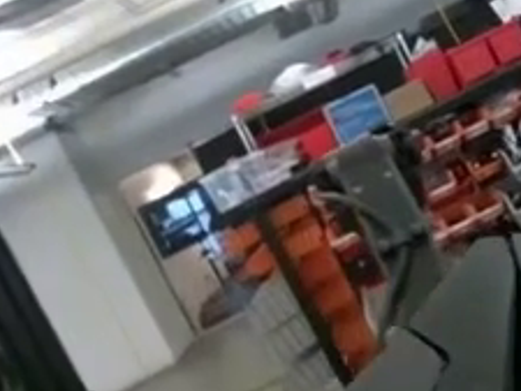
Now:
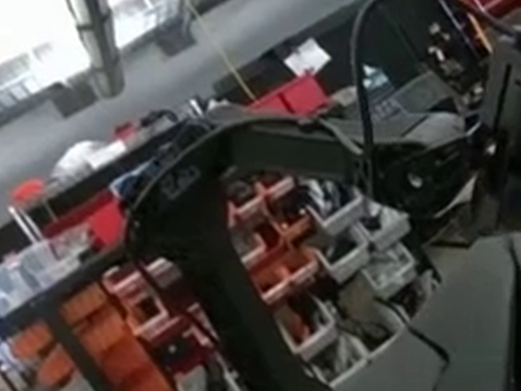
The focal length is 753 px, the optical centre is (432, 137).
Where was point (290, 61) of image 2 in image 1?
[496, 4]
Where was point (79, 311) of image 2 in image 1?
[285, 217]
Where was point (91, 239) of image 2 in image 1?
[299, 154]
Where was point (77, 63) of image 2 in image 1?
out of view
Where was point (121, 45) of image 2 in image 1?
out of view
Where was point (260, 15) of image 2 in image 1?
out of view
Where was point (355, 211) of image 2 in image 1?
out of view
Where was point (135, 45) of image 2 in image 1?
out of view
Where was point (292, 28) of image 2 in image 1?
out of view
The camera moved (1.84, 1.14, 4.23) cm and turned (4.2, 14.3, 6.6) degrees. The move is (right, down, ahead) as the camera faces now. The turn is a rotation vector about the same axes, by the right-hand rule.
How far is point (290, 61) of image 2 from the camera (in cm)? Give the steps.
Same point in image 1: (496, 4)
Lens distortion: small
Without the rotation = (496, 4) rotated by (-4.2, -14.3, -6.6) degrees = (295, 64)
Shift in x = 295 - 290 = 5 px, too small to triangulate
Estimated depth ~ 462.4 cm
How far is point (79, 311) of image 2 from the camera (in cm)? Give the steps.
Same point in image 1: (285, 217)
Lens distortion: small
Without the rotation = (285, 217) rotated by (-4.2, -14.3, -6.6) degrees = (88, 312)
Shift in x = 88 - 79 = 9 px, too small to triangulate
Estimated depth ~ 249.7 cm
